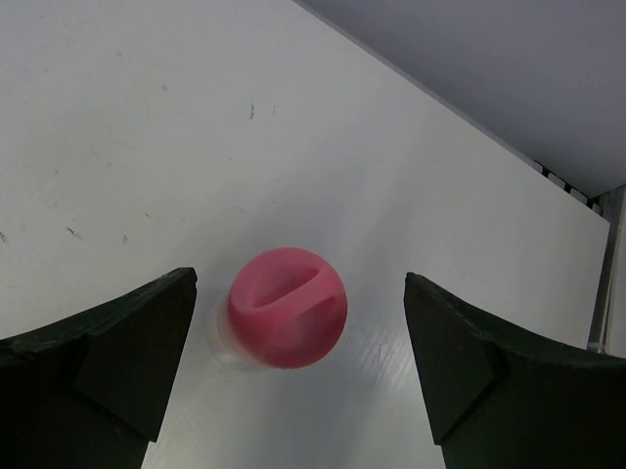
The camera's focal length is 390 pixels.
Please tell me the depth of point (248, 68) as seen from the camera. (Unit: cm) Leave out the unit.
=> 30.6
Point (400, 273) closer than point (150, 251)?
=> nope
For point (526, 22) and point (443, 387), how much farther from the camera is the first, in cm? Leave out the unit.
=> 21.2
Does point (588, 311) appear closer to the camera than point (180, 138) in this picture?
=> nope
Could you tell me how far apart point (588, 311) and point (248, 68) really are, in cm? Leave out the unit.
=> 35.2
In three-dimensional space, how far apart are point (443, 387) and point (180, 138), in cm? Leave out the unit.
=> 23.9
